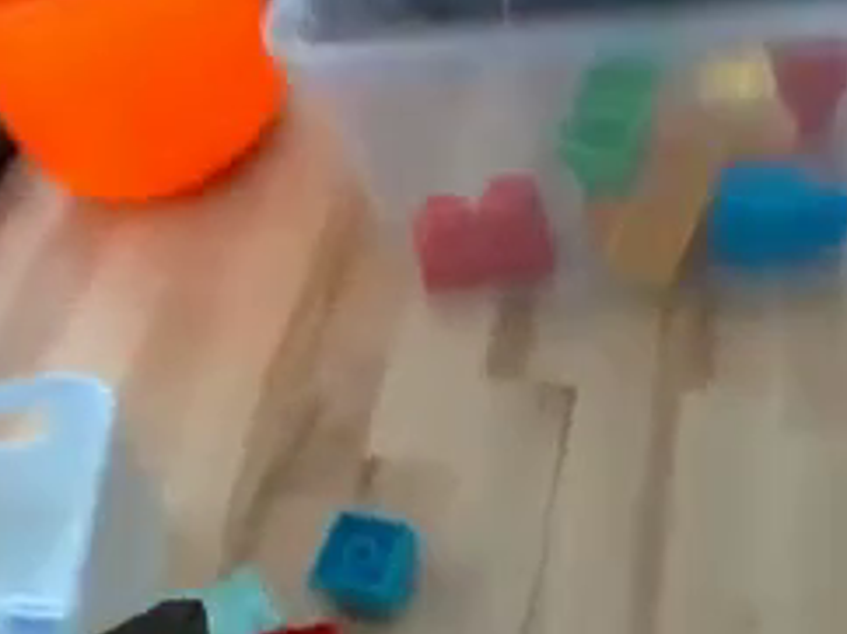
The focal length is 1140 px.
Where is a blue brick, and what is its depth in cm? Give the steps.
Pixel: (369, 551)
Endpoints: (351, 614), (383, 518)
Span in the image = √((383 - 351)² + (614 - 518)²) = 101 px
Real span ≈ 3.9 cm
Depth = focal length · real span / span in the image = 1140 · 3.9 / 101 = 44.0 cm
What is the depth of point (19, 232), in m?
0.62
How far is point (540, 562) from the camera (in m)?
0.44
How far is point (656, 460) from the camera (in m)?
0.46
